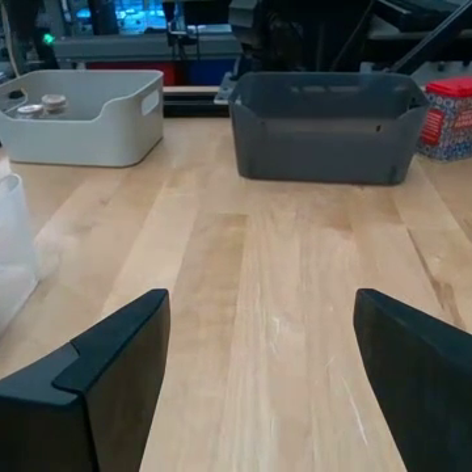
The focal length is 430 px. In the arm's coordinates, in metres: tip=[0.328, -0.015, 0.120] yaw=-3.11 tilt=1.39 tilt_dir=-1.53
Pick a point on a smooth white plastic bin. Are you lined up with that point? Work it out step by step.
Smooth white plastic bin: pixel (105, 133)
Going straight down, the gripper lands: below the image
Offset right in the image ≈ -0.141 m
Offset up in the image ≈ 0.373 m
Image right, in the arm's axes = (cos(yaw), sin(yaw)) = (cos(-3.11), sin(-3.11)) = (-1.000, -0.032)
Image up, in the arm's axes = (-sin(yaw), cos(yaw)) = (0.032, -1.000)
Move = offset right × image right + offset up × image up = -0.141 × (-1.000, -0.032) + 0.373 × (0.032, -1.000) = (0.153, -0.368) m
Target = tip + move = (0.328, -0.015) + (0.153, -0.368) = (0.481, -0.383) m
Length of the move = √(0.153² + (-0.368)²) = 0.399 m
Lined up (within 0.02 m)? 0.399 ≥ 0.02, so no
